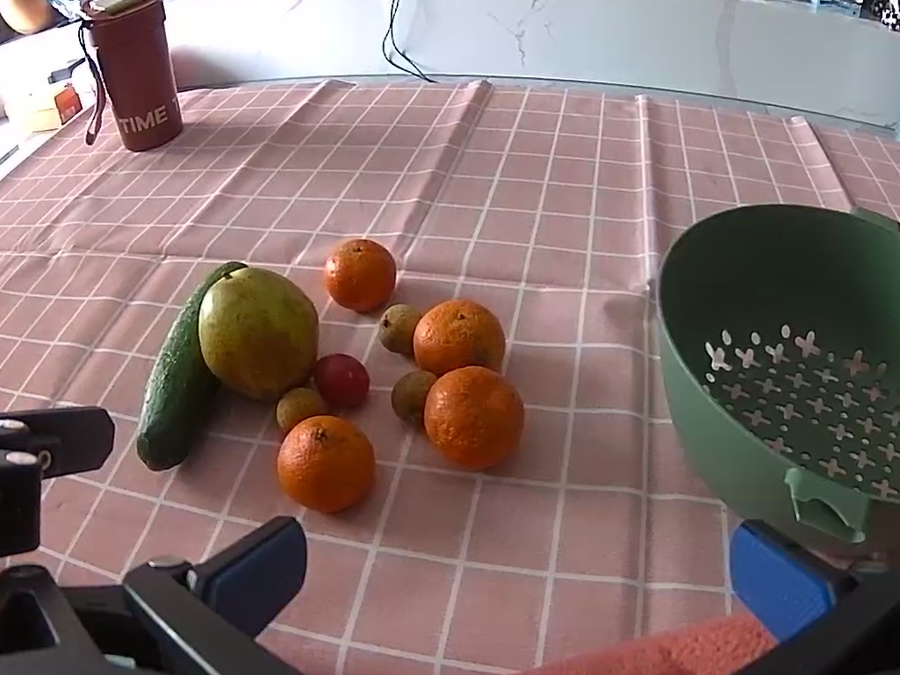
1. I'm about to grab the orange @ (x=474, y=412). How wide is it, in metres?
0.046 m
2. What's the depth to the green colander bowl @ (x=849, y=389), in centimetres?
34.7 cm
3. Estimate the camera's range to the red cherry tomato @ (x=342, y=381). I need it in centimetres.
32.3 cm
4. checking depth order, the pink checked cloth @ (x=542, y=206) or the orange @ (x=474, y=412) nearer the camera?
The orange
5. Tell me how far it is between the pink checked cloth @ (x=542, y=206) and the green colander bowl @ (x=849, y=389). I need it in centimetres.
25.0 cm
